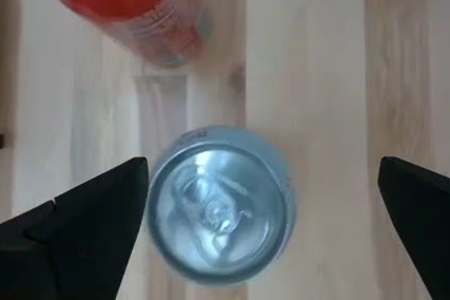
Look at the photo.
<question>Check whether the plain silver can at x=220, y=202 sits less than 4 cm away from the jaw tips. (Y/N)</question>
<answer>Y</answer>
